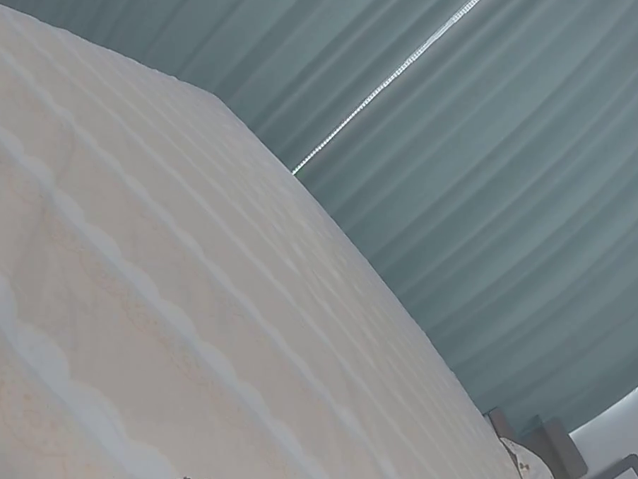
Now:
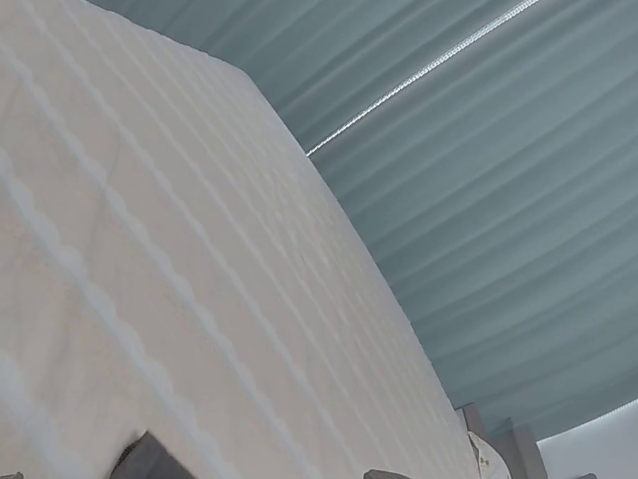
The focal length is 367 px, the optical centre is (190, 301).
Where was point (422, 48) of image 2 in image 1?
[392, 49]
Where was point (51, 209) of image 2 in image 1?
out of view
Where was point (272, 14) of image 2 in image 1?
[236, 37]
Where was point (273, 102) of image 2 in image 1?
[249, 125]
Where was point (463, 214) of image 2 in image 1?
[460, 211]
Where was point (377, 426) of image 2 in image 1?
[434, 460]
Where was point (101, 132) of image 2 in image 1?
[47, 129]
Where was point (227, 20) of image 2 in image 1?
[192, 49]
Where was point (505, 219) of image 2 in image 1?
[504, 210]
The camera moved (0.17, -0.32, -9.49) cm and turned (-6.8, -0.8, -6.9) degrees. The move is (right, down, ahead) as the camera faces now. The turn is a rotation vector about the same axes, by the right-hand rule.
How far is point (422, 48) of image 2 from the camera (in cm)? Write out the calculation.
Match in image 1: (392, 49)
Lens distortion: too large to triangulate
Depth ≈ 97.1 cm
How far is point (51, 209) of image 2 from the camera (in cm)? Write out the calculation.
Match in image 1: out of view, so can't triangulate
Depth ≈ 22.9 cm
